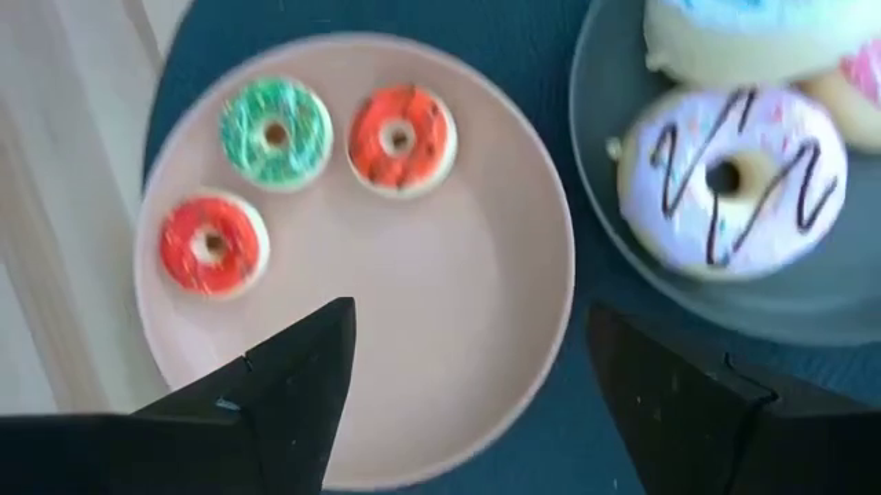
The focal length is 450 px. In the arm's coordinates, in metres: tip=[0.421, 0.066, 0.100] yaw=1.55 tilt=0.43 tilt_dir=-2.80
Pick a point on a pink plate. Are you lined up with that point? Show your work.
Pink plate: pixel (454, 289)
Spot straight below the gripper: (496, 296)
Error right in the picture ≈ -0.020 m
Error up in the picture ≈ 0.003 m
Picture right, in the arm's axes = (cos(yaw), sin(yaw)) = (cos(1.55), sin(1.55)) = (0.021, 1.000)
Picture up, in the arm's axes = (-sin(yaw), cos(yaw)) = (-1.000, 0.021)
Move = error right × picture right + error up × picture up = -0.020 × (0.021, 1.000) + 0.003 × (-1.000, 0.021) = (-0.003, -0.020) m
Goal = tip + move = (0.421, 0.066) + (-0.003, -0.020) = (0.418, 0.046) m
Length of the move = √((-0.003)² + (-0.020)²) = 0.02022 m
Lined up (within 0.02 m)? 0.02022 ≥ 0.02, so no
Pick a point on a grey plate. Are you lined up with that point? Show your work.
Grey plate: pixel (826, 296)
Spot straight below the gripper: (496, 296)
Error right in the picture ≈ 0.142 m
Error up in the picture ≈ 0.002 m
Picture right, in the arm's axes = (cos(yaw), sin(yaw)) = (cos(1.55), sin(1.55)) = (0.021, 1.000)
Picture up, in the arm's axes = (-sin(yaw), cos(yaw)) = (-1.000, 0.021)
Move = error right × picture right + error up × picture up = 0.142 × (0.021, 1.000) + 0.002 × (-1.000, 0.021) = (0.001, 0.142) m
Goal = tip + move = (0.421, 0.066) + (0.001, 0.142) = (0.422, 0.208) m
Length of the move = √(0.001² + 0.142²) = 0.142 m
Lined up (within 0.02 m)? 0.142 ≥ 0.02, so no
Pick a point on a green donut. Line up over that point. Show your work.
Green donut: pixel (276, 131)
Spot straight below the gripper: (496, 296)
Error right in the picture ≈ -0.098 m
Error up in the picture ≈ 0.074 m
Picture right, in the arm's axes = (cos(yaw), sin(yaw)) = (cos(1.55), sin(1.55)) = (0.021, 1.000)
Picture up, in the arm's axes = (-sin(yaw), cos(yaw)) = (-1.000, 0.021)
Move = error right × picture right + error up × picture up = -0.098 × (0.021, 1.000) + 0.074 × (-1.000, 0.021) = (-0.076, -0.096) m
Goal = tip + move = (0.421, 0.066) + (-0.076, -0.096) = (0.345, -0.030) m
Length of the move = √((-0.076)² + (-0.096)²) = 0.122 m
Already lined up (within 0.02 m)? 0.122 ≥ 0.02, so no
